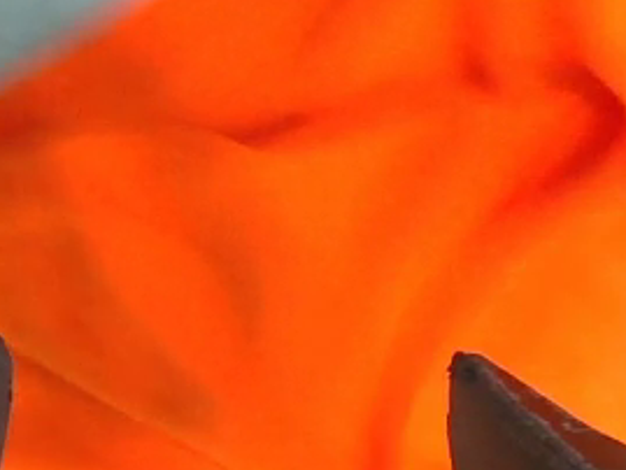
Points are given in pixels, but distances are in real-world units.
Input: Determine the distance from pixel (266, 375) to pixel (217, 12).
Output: 0.095 metres
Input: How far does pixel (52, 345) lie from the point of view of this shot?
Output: It's 0.226 metres away.
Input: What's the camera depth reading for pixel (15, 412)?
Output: About 0.233 metres.
